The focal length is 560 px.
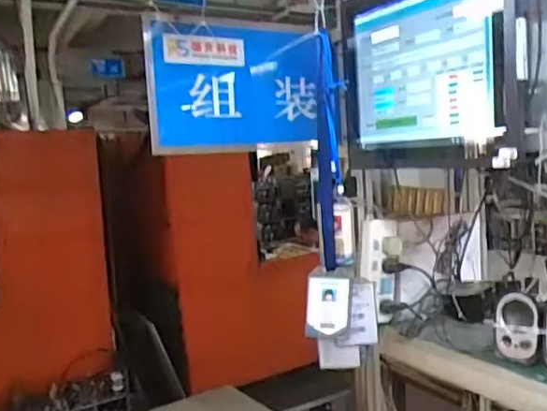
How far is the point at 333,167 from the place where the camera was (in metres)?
0.93

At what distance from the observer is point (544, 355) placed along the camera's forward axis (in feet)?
2.81

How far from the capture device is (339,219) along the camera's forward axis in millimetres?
930

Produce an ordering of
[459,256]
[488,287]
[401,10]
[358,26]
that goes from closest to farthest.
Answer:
[401,10], [358,26], [488,287], [459,256]

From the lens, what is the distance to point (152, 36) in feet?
3.11

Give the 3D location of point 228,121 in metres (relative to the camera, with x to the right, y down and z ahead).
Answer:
(-0.080, -0.153, 1.039)

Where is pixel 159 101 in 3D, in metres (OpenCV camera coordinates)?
(-0.187, -0.172, 0.964)

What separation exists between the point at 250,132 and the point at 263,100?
0.06 m

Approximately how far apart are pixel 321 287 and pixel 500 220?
0.58 metres

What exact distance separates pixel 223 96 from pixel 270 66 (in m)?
0.11

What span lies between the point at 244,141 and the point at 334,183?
0.722ft

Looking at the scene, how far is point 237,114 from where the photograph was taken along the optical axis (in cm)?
104.3

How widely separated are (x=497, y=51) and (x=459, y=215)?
0.61m

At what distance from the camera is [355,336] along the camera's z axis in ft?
3.12

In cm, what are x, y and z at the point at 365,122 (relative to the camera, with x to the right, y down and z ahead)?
(15.9, -14.4, 96.0)

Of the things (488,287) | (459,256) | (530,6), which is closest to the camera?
(530,6)

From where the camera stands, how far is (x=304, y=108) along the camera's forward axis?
1096 millimetres

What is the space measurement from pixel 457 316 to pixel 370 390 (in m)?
0.25

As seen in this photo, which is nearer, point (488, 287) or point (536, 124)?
point (536, 124)

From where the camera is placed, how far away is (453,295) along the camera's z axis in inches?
43.62

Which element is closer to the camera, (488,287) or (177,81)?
(177,81)

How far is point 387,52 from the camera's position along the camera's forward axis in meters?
0.89

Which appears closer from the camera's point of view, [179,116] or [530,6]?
[530,6]
